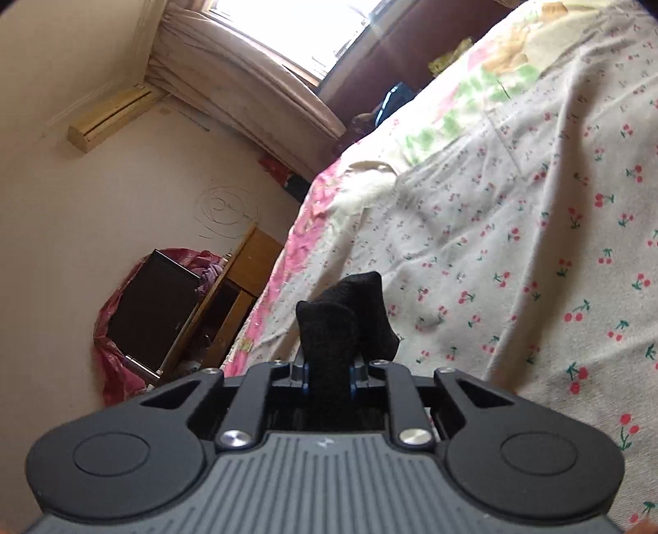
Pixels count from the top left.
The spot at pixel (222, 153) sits 228 centimetres from the camera.
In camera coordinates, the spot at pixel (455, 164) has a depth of 35 centimetres.
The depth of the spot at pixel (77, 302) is 131 centimetres.
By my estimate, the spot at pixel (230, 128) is 240 centimetres from the camera.
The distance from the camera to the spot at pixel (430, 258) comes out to 31 centimetres.
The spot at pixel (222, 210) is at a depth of 211 centimetres.
